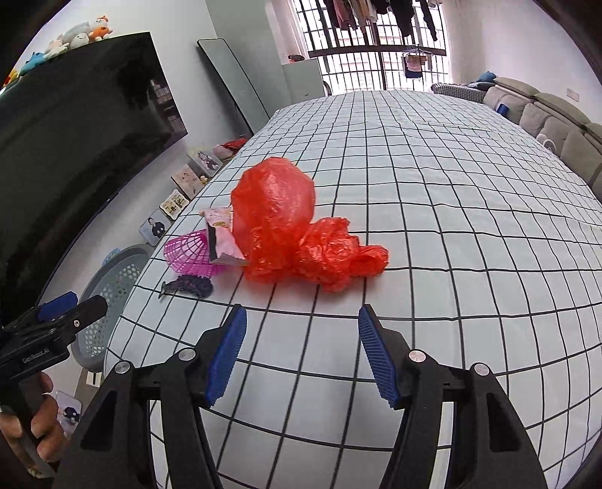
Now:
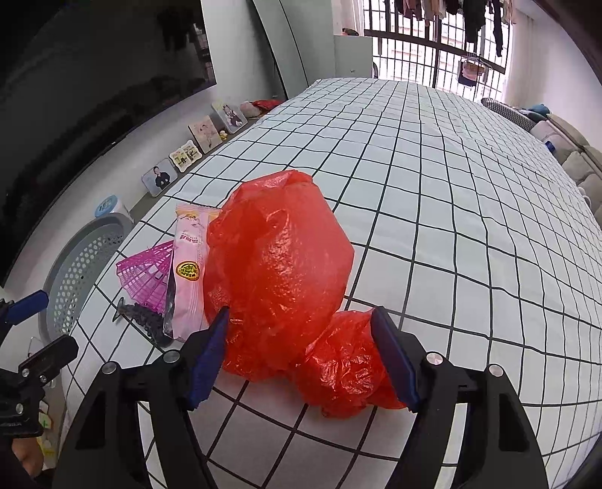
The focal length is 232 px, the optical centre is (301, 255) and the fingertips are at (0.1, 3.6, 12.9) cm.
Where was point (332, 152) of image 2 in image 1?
[299, 160]
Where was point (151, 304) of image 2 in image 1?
[192, 272]
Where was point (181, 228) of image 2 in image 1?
[208, 212]
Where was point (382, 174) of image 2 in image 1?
[338, 163]
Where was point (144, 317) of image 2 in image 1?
[188, 281]
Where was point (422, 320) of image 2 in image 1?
[381, 231]
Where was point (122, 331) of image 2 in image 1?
[166, 304]
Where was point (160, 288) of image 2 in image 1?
[198, 259]
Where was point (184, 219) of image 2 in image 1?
[209, 210]
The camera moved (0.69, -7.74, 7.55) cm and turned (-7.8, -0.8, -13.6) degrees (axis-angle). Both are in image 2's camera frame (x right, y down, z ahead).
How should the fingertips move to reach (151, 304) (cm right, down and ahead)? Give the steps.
Same point in image 1: (192, 272)
Lens distortion: too large to triangulate
Depth ≈ 15.2 cm
Right of the camera ≈ -11.9 cm
Down from the camera ≈ 3.8 cm
From the fingertips = (right, down, depth) − fingertips = (-11.9, 3.8, 15.2) − (0.1, 3.6, 12.9) = (-12.0, 0.2, 2.3) cm
Would closing now pinch that exact spot? no
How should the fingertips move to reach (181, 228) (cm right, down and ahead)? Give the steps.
Same point in image 1: (208, 212)
Lens distortion: significant, but it mostly cancels in the depth
Corrected for the turn = (208, 212) rotated by (7.8, 0.8, 13.6) degrees = (225, 157)
Parallax in y = 157 − 228 = -71 px
Pixels from centre = 157 − 255 = -98 px
Depth = (focal length × move down − pixels from centre × move ahead) ÷ parallax = (232 × (-7.74) − (-98) × 7.55) ÷ (-71) = (-1795.68 − (-739.9)) ÷ (-71) = -1055.78 ÷ (-71) = 14.9 cm
Right of the camera ≈ -8.6 cm
Down from the camera ≈ -2.0 cm
From the fingertips = (right, down, depth) − fingertips = (-8.6, -2.0, 14.9) − (0.1, 3.6, 12.9) = (-8.7, -5.6, 2.0) cm
Would closing now pinch that exact spot? no
